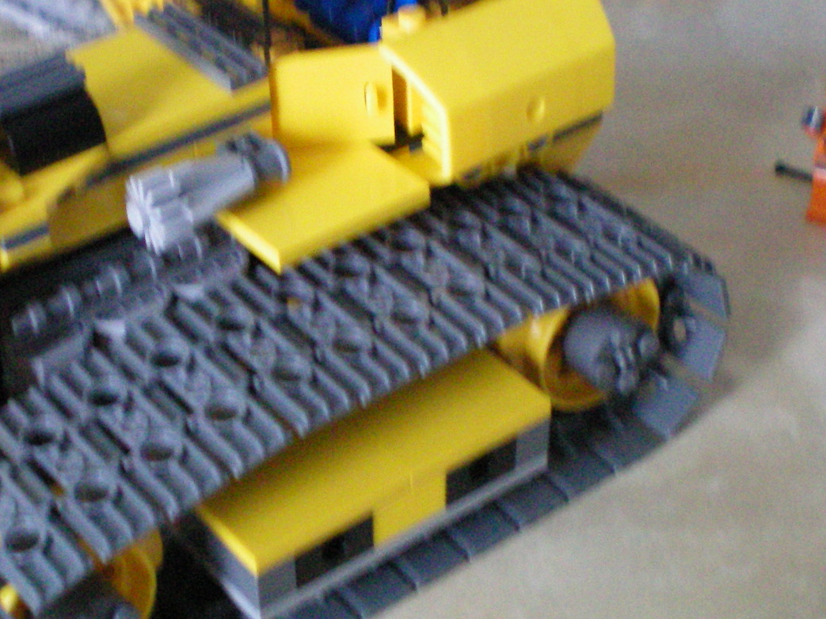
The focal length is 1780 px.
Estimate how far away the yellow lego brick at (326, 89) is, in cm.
32.1
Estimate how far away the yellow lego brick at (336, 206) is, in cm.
31.5
